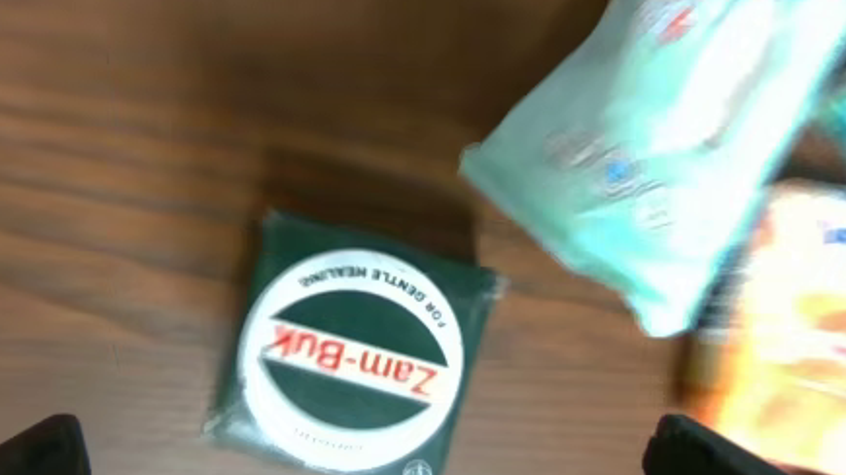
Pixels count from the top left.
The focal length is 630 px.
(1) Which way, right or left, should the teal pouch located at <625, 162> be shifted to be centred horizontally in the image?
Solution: left
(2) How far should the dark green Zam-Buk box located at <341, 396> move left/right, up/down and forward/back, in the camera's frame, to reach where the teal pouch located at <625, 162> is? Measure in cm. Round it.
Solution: 7 right, 6 up, 0 back
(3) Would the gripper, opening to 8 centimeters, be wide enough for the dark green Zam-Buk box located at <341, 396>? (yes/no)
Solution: yes
